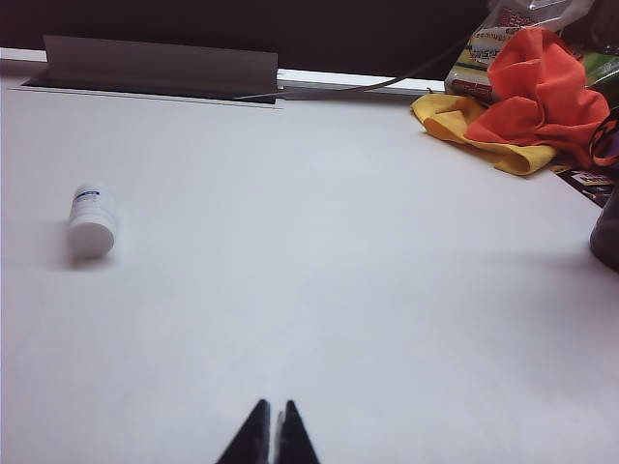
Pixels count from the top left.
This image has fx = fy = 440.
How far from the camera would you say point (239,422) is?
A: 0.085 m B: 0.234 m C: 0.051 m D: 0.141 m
B: 0.234 m
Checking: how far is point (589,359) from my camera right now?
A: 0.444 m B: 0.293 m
B: 0.293 m
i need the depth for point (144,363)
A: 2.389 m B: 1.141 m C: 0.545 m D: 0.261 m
D: 0.261 m
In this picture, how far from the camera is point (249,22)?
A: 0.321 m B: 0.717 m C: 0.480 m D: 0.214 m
B: 0.717 m
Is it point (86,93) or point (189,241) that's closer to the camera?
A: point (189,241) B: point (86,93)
A: point (189,241)
